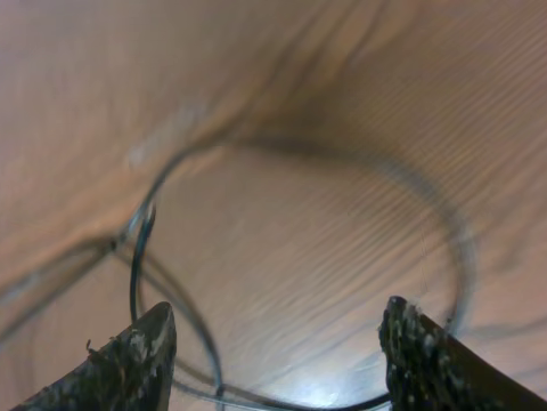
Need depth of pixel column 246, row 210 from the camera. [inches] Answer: 11.0 in
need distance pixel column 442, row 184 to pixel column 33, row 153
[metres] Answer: 0.339 m
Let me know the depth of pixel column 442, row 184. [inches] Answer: 10.0 in
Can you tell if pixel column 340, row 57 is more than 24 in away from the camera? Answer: no
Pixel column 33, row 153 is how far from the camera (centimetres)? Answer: 32.5 cm
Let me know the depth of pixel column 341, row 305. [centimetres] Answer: 25.7 cm
